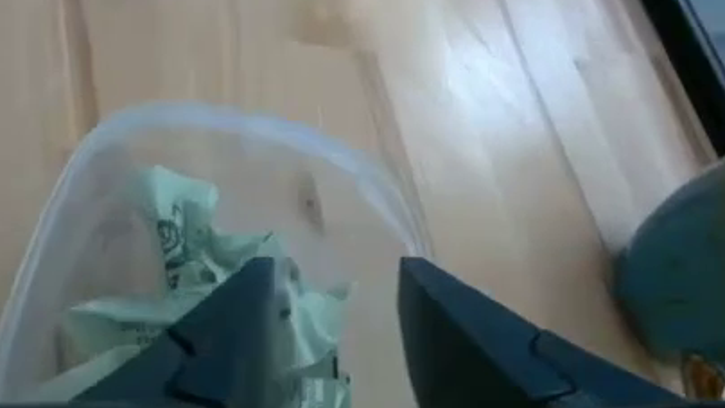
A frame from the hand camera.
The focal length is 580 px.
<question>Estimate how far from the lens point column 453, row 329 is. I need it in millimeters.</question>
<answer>82 mm</answer>
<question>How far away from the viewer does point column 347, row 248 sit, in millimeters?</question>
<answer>201 mm</answer>
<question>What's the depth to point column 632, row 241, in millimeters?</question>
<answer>265 mm</answer>
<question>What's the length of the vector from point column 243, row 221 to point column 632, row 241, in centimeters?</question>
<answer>17.4 cm</answer>
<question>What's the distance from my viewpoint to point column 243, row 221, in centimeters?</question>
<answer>18.2 cm</answer>
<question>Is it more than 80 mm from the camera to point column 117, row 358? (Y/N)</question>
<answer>Y</answer>
